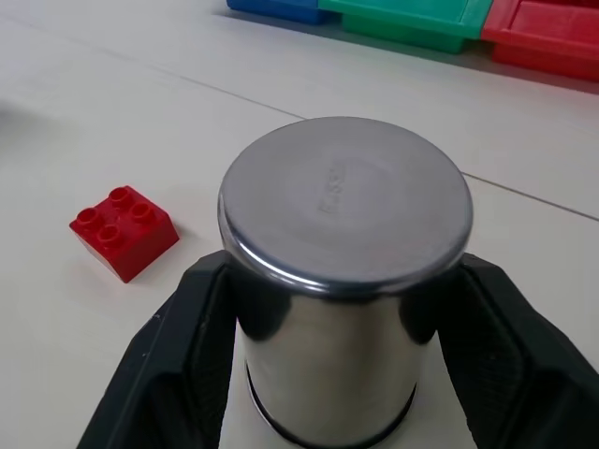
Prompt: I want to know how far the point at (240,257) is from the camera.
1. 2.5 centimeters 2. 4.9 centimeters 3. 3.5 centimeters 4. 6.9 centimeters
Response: 4. 6.9 centimeters

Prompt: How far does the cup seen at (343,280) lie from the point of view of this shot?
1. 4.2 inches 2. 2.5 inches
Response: 2. 2.5 inches

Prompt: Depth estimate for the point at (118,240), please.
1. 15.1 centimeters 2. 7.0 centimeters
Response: 1. 15.1 centimeters

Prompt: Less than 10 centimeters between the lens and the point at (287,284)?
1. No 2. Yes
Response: 2. Yes

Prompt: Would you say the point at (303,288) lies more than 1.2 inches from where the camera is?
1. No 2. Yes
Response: 2. Yes

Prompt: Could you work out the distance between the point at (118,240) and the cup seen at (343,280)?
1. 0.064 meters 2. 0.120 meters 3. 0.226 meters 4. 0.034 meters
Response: 2. 0.120 meters

